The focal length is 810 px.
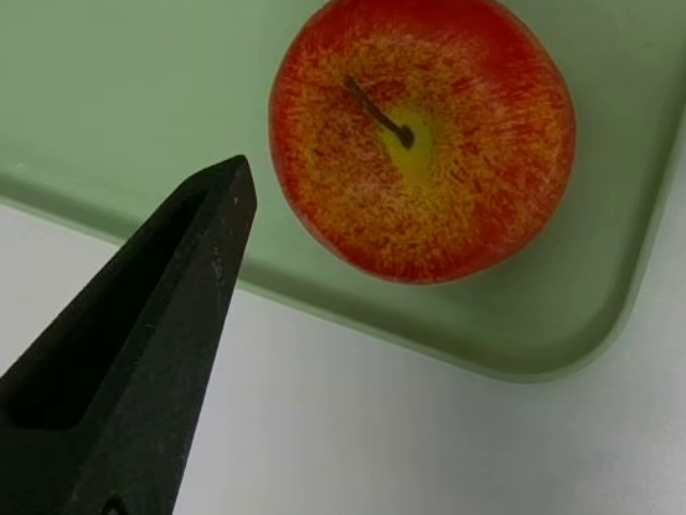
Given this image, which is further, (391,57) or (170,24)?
(170,24)

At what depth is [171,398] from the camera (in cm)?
9.9

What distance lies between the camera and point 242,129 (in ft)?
0.913

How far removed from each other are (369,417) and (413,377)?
0.021 metres

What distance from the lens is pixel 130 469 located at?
0.290 feet

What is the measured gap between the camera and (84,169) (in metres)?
0.302

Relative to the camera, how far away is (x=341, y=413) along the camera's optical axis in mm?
273

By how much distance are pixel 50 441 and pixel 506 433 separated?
19.3 cm

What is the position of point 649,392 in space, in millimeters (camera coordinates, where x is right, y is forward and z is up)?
(93, 235, -42)

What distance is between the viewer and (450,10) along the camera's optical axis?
0.183 m

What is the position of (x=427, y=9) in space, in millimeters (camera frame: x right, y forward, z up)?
(20, 184, 58)

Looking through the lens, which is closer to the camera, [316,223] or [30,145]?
[316,223]

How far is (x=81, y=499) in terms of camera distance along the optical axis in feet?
0.252

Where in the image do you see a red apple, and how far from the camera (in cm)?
[423,130], 19.2 cm

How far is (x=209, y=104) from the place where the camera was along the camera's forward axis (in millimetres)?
283

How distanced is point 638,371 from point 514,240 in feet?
0.252

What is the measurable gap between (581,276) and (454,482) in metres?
0.079
